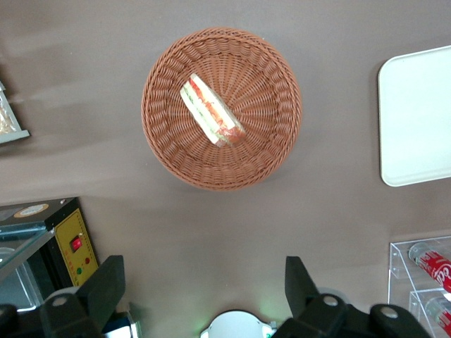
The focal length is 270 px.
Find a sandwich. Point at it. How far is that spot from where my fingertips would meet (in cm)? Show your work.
Where the fingertips would meet: at (207, 260), depth ≈ 16.3 cm
Sandwich: at (212, 112), depth ≈ 45.1 cm
Ahead = object depth - fingertip depth = 45.1 - 16.3 = 28.8 cm
Right of the fingertips ≈ -1.3 cm
Down from the fingertips ≈ -15.2 cm
Distance = √(ahead² + right² + down²) = √(28.8² + (-1.3)² + (-15.2)²) = 32.6 cm
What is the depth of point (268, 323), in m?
0.71
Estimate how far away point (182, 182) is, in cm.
59.9
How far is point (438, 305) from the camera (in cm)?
63.3
